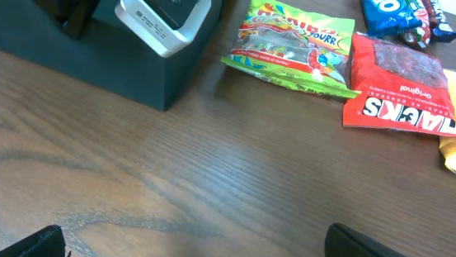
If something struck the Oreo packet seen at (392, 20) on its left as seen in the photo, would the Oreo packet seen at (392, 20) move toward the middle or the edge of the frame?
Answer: The edge
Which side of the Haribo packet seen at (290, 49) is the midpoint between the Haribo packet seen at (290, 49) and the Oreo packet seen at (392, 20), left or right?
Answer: Right
